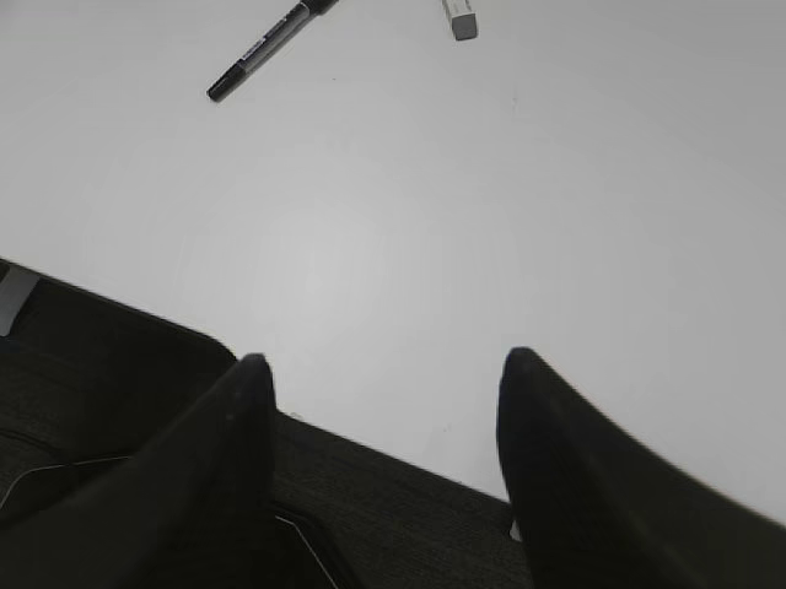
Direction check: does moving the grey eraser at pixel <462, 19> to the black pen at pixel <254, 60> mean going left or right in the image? left
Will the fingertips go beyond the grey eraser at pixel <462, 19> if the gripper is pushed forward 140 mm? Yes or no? no
